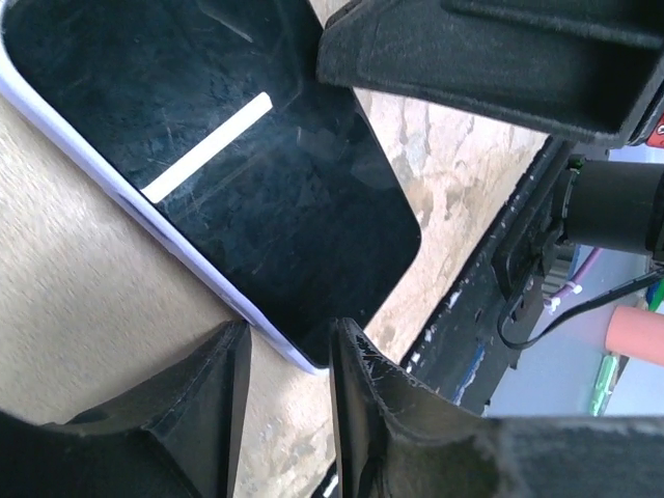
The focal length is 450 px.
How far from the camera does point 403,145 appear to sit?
200 mm

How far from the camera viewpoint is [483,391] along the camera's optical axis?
1.025 feet

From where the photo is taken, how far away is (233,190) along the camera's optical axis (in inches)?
4.79

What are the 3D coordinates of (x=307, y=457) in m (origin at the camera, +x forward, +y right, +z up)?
(0.195, -0.011, -0.092)

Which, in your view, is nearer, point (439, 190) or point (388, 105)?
point (388, 105)

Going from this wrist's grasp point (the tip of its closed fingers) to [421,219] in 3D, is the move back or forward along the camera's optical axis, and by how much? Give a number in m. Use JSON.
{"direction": "forward", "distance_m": 0.077}

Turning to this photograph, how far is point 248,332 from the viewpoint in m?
0.143

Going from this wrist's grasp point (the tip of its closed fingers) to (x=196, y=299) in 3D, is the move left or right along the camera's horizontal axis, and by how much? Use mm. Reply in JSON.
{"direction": "left", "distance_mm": 28}

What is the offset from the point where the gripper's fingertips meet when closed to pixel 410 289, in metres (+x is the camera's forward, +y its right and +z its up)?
(0.083, 0.053, 0.005)

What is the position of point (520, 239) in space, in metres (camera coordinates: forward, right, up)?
(0.296, 0.123, 0.006)

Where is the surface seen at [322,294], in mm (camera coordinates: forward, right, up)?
(158, -4, -16)

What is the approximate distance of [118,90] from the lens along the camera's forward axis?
97 millimetres

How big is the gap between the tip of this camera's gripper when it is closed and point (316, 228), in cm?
3.4

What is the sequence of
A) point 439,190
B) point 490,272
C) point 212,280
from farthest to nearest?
point 490,272
point 439,190
point 212,280

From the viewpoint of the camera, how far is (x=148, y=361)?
0.129m

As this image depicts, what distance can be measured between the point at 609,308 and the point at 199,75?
0.613 m

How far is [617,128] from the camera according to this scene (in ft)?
0.360

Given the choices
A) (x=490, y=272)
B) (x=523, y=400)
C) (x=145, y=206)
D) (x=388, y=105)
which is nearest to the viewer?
(x=145, y=206)

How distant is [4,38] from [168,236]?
0.053 metres

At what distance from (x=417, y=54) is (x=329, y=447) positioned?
6.72 inches

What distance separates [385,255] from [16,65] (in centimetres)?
13.1

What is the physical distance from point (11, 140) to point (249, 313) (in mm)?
78

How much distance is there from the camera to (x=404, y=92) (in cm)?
12.4

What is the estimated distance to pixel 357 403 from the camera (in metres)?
0.092

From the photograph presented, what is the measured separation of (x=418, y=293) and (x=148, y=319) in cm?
14.8

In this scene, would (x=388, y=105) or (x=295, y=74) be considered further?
(x=388, y=105)
